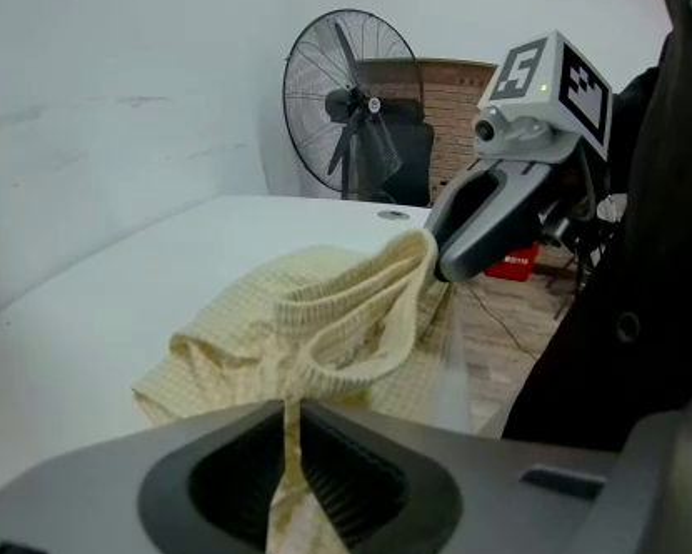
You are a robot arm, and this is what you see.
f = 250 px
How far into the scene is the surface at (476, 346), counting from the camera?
approx. 1.303 metres
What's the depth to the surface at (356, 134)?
approx. 1.030 metres
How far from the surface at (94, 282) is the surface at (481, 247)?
approx. 0.474 metres
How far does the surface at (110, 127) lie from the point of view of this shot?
approx. 0.317 metres
